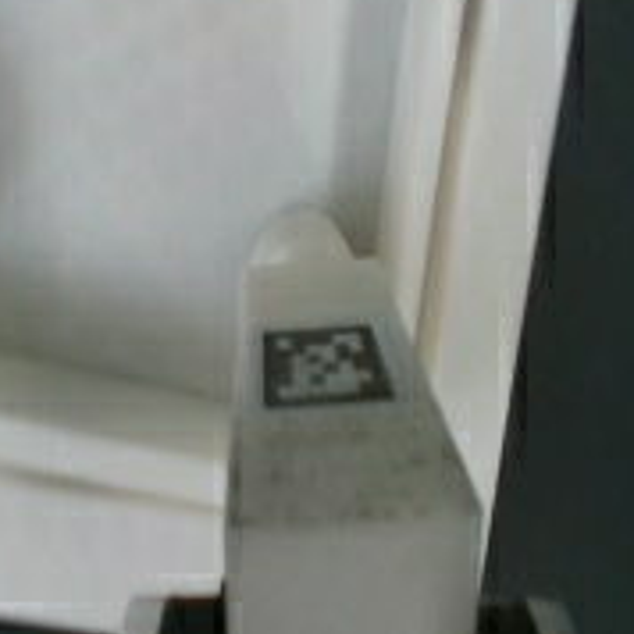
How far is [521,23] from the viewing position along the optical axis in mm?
130

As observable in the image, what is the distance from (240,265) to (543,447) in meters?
0.099

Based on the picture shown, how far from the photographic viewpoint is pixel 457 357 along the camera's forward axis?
14.0cm

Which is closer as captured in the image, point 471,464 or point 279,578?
point 279,578

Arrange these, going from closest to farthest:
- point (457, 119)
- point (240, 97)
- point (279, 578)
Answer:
point (279, 578), point (457, 119), point (240, 97)

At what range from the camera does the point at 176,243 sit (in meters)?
0.156

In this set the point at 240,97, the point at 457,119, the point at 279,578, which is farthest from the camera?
the point at 240,97

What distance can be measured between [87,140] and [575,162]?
13.6 cm

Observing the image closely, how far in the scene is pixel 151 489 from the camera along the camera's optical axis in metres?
0.137

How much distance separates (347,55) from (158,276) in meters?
0.062

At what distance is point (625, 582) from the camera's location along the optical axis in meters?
0.187

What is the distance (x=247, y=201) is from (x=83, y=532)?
2.52 inches

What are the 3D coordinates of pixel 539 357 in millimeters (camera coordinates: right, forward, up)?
(68, 173, -7)

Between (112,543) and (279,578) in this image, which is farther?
(112,543)

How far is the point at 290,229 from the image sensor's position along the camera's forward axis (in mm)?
153

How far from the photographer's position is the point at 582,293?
171 millimetres

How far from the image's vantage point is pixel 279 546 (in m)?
0.060

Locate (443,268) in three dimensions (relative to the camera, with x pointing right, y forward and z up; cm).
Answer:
(3.0, 13.7, 0.7)

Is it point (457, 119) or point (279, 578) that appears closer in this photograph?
point (279, 578)

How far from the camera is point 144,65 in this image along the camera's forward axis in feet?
0.487

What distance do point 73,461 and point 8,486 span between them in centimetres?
1.5

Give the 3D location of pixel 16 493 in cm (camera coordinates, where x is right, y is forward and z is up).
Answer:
(-7.2, 13.4, -2.4)

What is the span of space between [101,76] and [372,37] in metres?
0.072
